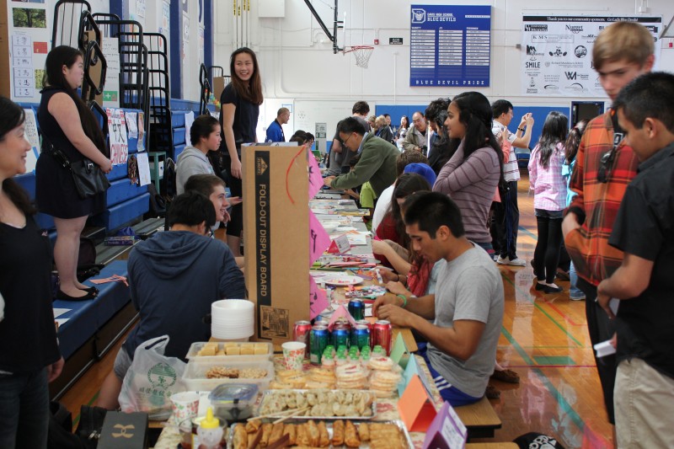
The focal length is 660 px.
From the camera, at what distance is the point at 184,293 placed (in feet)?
9.06

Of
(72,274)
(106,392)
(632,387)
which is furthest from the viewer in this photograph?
(72,274)

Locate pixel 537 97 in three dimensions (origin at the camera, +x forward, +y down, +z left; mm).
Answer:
(16812, -3249, -5132)

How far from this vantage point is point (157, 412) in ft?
6.88

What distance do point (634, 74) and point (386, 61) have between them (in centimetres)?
1491

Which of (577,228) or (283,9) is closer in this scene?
(577,228)

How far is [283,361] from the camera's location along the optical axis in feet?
7.07

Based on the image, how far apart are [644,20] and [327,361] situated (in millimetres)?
17337

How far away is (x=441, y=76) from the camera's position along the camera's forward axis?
16.7m

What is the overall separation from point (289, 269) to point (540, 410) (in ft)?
6.89

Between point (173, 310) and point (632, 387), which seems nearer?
point (632, 387)

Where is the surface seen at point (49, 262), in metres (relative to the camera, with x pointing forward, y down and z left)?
(2.23, 0.13, 0.98)

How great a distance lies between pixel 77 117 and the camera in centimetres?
396

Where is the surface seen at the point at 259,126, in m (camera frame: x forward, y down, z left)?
(16.59, -2.46, 1.96)

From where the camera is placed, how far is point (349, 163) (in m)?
7.41

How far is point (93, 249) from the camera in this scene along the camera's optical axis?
5.08m

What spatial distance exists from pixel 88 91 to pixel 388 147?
115 inches

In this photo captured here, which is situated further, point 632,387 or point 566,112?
point 566,112

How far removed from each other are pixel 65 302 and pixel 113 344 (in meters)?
0.71

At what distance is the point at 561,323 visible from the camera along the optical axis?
17.7ft

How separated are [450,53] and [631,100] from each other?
15243 millimetres

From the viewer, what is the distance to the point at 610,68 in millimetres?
2160

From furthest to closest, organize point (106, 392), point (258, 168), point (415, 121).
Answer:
point (415, 121) → point (106, 392) → point (258, 168)
